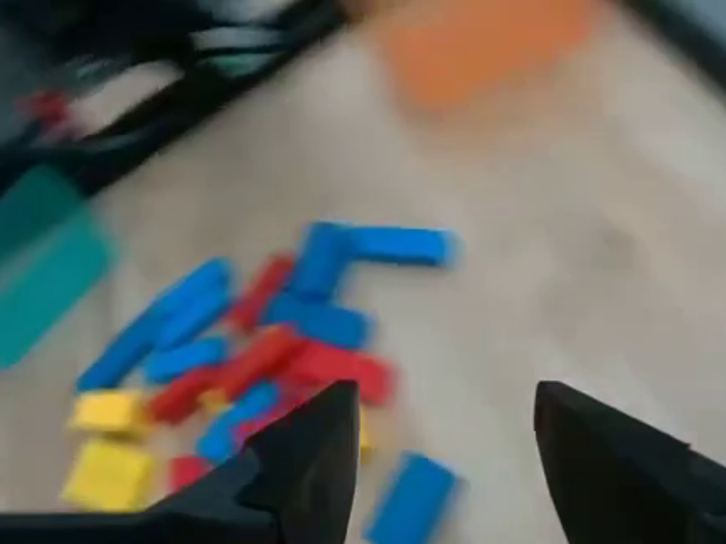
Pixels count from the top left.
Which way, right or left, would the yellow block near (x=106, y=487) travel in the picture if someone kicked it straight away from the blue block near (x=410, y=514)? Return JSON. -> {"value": "left"}
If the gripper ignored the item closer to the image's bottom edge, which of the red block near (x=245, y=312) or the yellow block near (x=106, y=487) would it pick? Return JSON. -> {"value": "the red block"}
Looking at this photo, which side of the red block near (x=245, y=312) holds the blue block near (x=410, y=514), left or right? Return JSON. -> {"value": "right"}
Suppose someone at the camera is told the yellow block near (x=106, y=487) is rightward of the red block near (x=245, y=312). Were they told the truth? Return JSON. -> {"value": "no"}
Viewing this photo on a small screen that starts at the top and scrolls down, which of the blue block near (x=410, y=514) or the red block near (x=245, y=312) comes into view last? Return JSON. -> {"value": "the blue block"}
